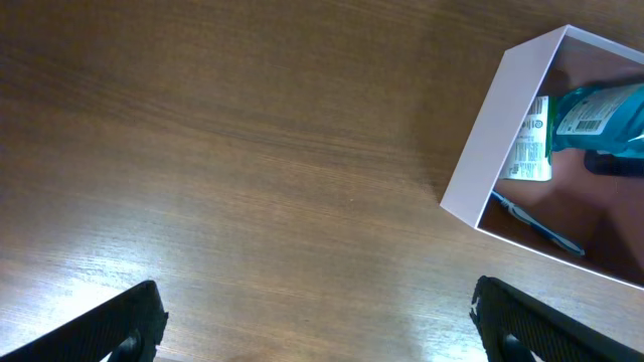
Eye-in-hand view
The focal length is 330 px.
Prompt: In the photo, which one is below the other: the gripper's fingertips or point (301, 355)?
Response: Point (301, 355).

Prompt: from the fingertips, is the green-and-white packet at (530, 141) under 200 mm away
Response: No.

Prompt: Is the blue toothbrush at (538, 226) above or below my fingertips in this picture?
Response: Above.

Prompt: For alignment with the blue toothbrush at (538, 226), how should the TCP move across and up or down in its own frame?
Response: Right 260 mm; down 149 mm.

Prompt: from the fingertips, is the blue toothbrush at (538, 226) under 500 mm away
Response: Yes.

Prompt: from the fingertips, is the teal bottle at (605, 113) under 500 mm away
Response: Yes.

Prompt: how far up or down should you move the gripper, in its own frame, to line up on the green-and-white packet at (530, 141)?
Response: Down 39 mm.

